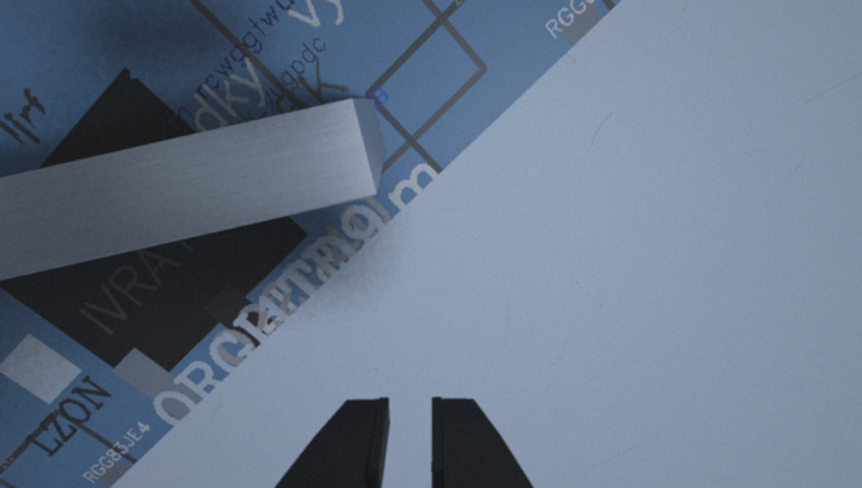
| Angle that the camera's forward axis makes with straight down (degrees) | 18° |
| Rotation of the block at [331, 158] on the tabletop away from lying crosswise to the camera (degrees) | 12° |
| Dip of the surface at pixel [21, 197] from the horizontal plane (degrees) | 0° |
